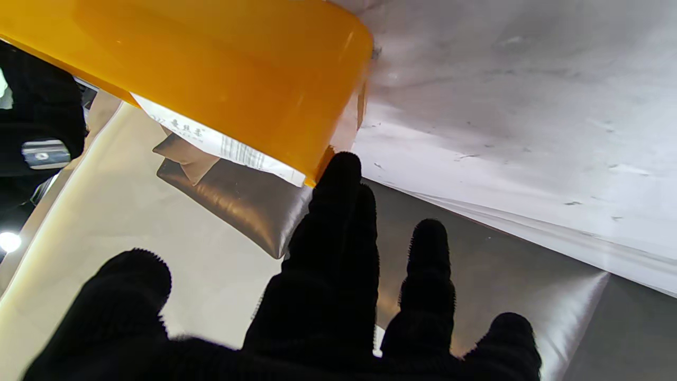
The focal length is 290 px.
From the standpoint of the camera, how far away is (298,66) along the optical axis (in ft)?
0.317

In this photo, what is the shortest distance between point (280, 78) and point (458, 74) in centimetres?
6.8

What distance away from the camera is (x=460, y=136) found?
16.1 cm

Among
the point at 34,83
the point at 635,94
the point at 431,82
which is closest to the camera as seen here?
the point at 635,94

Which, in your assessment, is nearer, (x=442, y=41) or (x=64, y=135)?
(x=442, y=41)

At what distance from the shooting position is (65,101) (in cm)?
17.0

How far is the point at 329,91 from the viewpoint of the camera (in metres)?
0.099

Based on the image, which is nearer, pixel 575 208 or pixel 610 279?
pixel 575 208

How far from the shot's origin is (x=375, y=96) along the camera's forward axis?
0.162 meters

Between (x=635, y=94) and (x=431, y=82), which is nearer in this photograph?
(x=635, y=94)

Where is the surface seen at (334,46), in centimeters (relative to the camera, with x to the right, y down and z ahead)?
(0.0, -5.0, 9.8)

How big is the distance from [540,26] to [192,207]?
61.8 cm

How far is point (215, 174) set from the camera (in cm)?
59.1

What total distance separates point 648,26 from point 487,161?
0.389 ft

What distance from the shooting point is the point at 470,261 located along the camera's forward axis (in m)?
0.377

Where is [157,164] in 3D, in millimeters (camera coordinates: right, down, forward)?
(-409, -71, 663)

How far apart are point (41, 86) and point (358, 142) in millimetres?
218

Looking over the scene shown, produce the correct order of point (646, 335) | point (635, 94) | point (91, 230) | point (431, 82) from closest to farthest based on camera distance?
point (635, 94), point (431, 82), point (646, 335), point (91, 230)

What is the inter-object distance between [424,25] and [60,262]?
3.005ft

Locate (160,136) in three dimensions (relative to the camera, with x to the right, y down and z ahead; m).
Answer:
(-0.421, -0.141, 0.691)

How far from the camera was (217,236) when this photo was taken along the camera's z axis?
0.538 m

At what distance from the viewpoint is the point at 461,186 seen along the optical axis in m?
0.257

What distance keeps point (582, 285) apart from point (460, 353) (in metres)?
0.160
